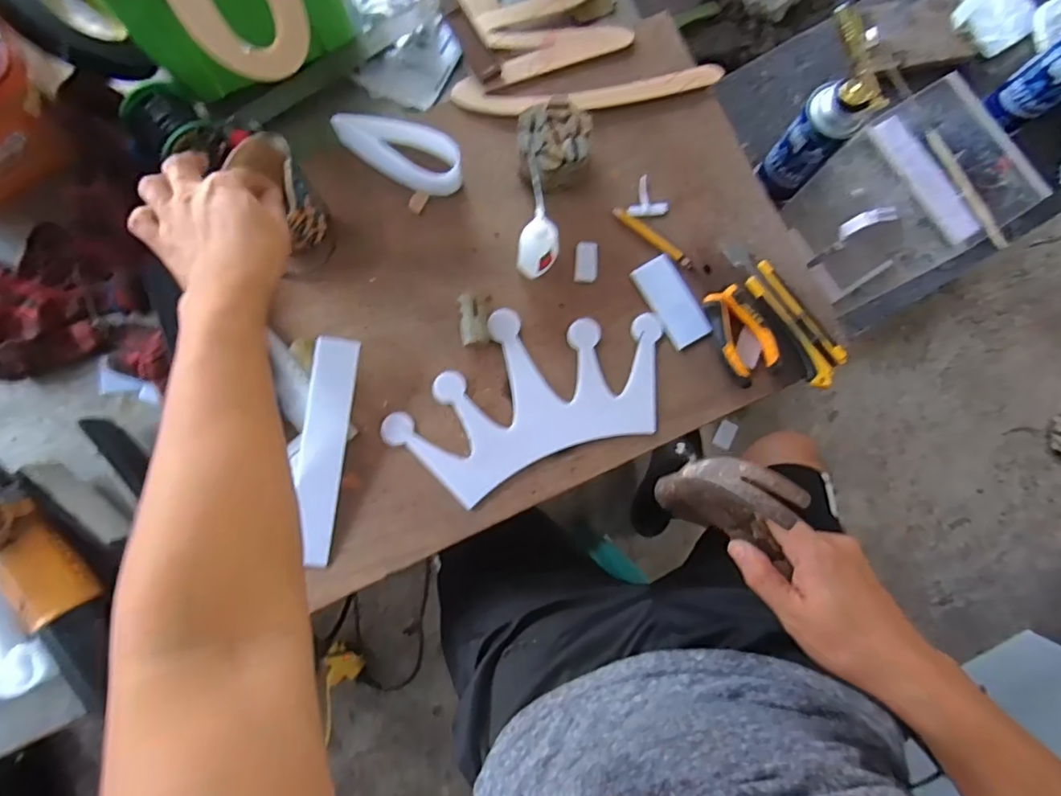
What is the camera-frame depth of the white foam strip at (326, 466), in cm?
53.6
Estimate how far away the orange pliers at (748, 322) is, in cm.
56.0
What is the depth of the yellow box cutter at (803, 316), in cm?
55.9
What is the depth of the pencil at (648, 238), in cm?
58.1
